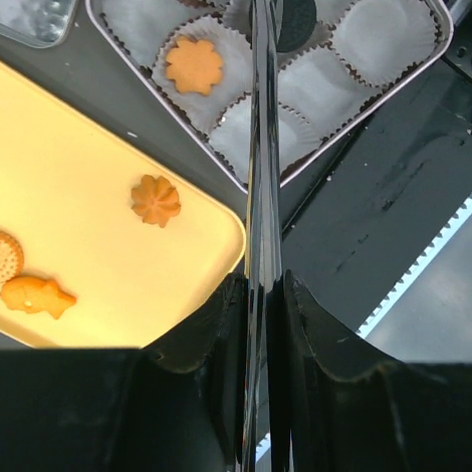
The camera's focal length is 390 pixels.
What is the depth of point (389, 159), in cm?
33.6
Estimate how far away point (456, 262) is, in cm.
36.9
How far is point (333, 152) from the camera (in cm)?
33.7
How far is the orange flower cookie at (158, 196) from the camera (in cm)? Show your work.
Actual size ≈ 4.0 cm
Opposite edges: (138, 215), (172, 185)
Size in the image = sqrt((172 - 138)^2 + (215 - 185)^2) = 45 px
Depth = focal length * actual size / size in the image = 390 * 4.0 / 45 = 34.7 cm
